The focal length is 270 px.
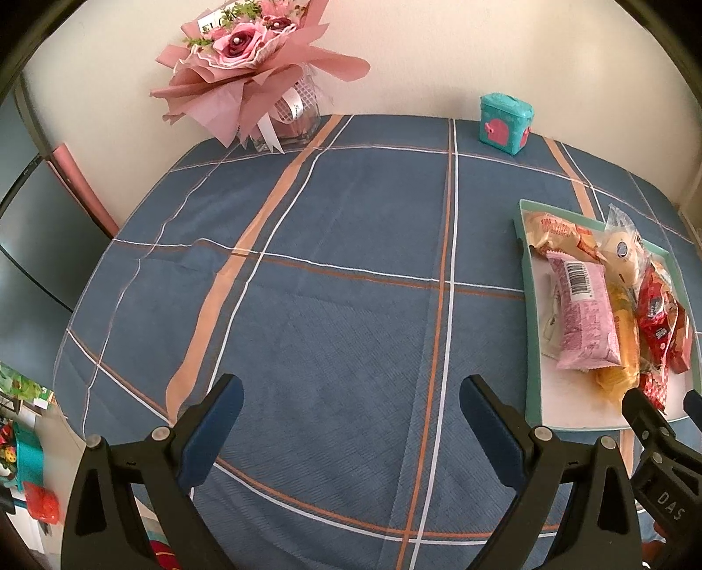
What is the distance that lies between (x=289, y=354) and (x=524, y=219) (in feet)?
0.886

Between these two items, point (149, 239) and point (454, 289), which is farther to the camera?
point (149, 239)

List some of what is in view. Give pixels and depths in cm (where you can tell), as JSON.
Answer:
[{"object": "tray", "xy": [532, 329], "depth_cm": 17.9}, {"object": "pink packet", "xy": [583, 312]}, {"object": "glass vase", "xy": [301, 126]}]

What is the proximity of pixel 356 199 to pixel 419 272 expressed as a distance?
125 mm

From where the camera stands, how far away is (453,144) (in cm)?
34.4

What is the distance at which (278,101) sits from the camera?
28.7cm

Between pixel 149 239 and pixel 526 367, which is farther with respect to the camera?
pixel 149 239

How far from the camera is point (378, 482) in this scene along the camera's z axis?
159 mm

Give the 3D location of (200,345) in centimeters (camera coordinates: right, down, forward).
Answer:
(-14.8, 4.4, 23.7)

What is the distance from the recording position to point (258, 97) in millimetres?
277

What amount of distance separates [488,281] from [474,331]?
0.178 ft

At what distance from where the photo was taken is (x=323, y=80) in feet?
1.292

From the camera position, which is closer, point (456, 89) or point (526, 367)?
point (526, 367)

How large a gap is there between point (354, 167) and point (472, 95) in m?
0.293

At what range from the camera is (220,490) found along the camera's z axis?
16.3cm

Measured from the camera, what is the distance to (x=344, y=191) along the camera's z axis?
314 mm

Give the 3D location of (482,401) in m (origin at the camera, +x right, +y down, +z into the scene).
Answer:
(0.048, 0.037, 0.085)

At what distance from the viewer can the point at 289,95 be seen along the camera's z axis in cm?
28.5
